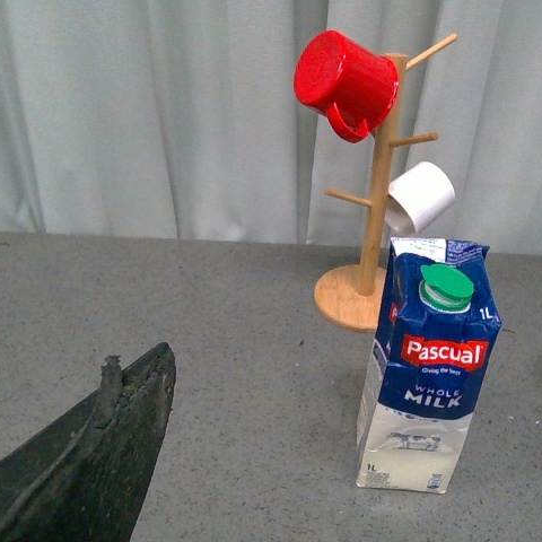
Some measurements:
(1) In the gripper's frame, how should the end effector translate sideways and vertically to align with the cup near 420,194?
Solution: Right by 4.1 in, down by 4.1 in.
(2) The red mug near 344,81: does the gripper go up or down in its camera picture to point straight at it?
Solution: Up.
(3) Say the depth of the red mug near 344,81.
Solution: Approximately 14.9 in.
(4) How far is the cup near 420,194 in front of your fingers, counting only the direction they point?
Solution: Approximately 15.9 in.
